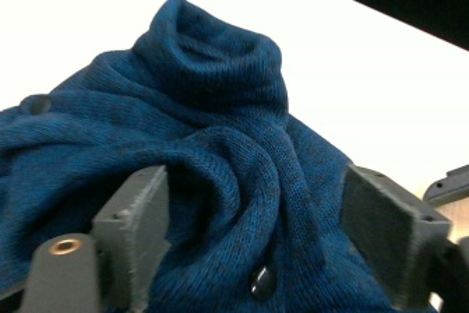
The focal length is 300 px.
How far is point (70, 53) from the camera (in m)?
0.21
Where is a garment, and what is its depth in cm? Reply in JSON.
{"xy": [212, 140], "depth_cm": 12.0}
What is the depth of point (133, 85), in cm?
14.9
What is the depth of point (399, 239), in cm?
7.2
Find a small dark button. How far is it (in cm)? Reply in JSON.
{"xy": [261, 280], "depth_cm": 11.4}
